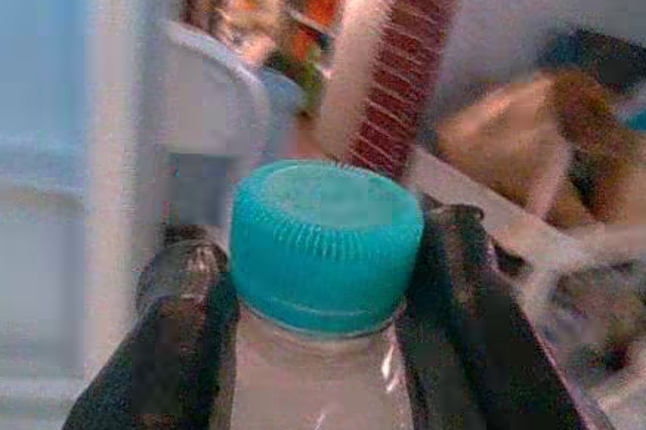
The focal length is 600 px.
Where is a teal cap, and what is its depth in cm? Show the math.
Position in the image: (324, 246)
Endpoints: (231, 226), (412, 271)
Size in pixels = √((412 − 231)² + (271 − 226)²) = 187 px
Real size ≈ 2.7 cm
Distance = focal length × real size ÷ size in pixels = 600 × 2.7 ÷ 187 = 8.7 cm
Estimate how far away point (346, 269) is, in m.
0.081
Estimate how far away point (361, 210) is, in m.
0.088
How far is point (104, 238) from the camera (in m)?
0.481
